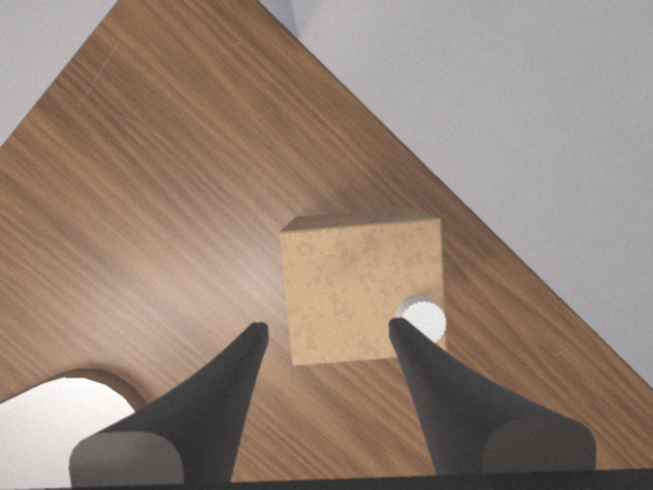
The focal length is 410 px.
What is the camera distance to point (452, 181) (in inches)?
40.40

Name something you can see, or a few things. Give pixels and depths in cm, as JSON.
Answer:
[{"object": "cap", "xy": [422, 315], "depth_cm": 15.5}, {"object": "box", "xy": [356, 280], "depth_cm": 16.5}]

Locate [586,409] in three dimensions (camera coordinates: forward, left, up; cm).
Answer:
(25.6, -16.1, -10.2)

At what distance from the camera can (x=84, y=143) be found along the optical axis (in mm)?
236

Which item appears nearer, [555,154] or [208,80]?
[208,80]

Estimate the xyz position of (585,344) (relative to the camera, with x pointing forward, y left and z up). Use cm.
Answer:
(25.0, -15.7, -6.0)

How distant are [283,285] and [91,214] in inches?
4.69

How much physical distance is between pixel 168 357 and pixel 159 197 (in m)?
0.098

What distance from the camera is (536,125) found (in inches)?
39.58

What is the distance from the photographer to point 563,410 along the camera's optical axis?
10.11 inches

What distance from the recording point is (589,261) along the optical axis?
105.2 centimetres

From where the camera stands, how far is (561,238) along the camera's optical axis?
1.044 metres

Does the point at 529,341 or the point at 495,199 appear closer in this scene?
the point at 529,341

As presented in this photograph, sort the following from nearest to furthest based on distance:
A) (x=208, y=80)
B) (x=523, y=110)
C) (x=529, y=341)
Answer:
(x=208, y=80) → (x=529, y=341) → (x=523, y=110)

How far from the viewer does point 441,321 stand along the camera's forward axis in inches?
6.12

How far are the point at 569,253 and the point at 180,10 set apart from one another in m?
1.090

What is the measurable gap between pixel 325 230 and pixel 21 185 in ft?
0.639

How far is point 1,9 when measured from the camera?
97.8 cm
